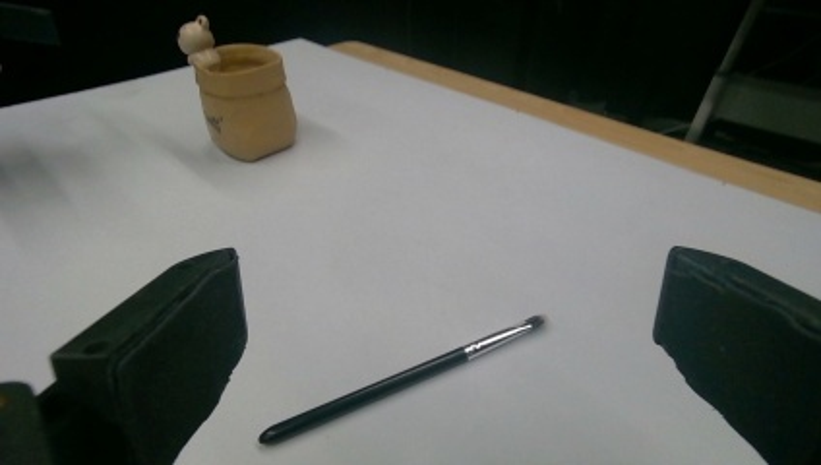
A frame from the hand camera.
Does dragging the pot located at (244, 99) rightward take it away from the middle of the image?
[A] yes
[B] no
[B] no
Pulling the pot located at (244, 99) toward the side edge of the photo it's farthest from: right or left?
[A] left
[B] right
[B] right
